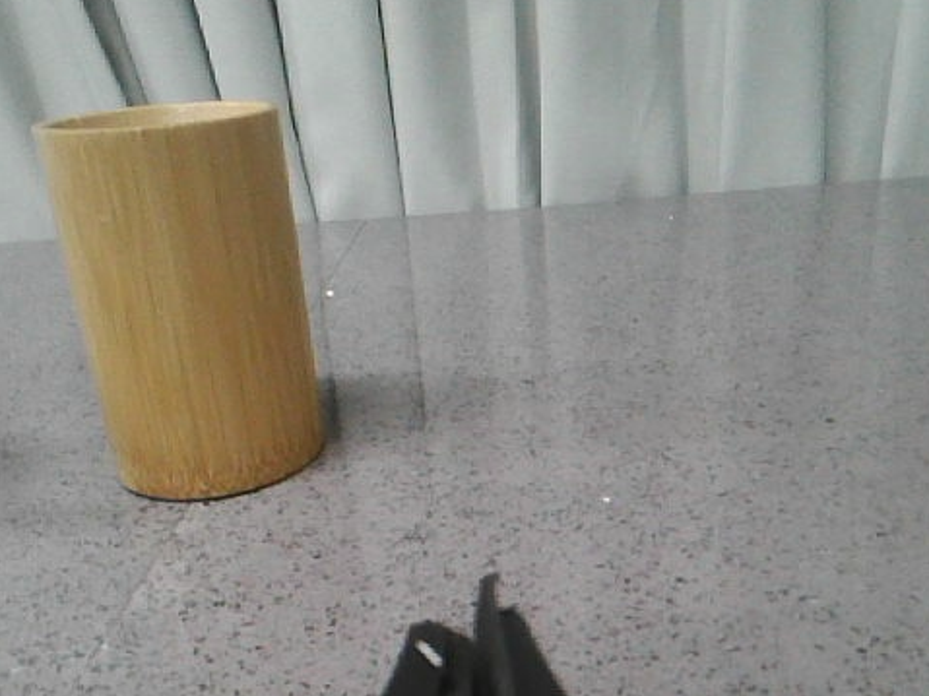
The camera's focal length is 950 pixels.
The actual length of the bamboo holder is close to 148 millimetres.
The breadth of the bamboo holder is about 75 millimetres.
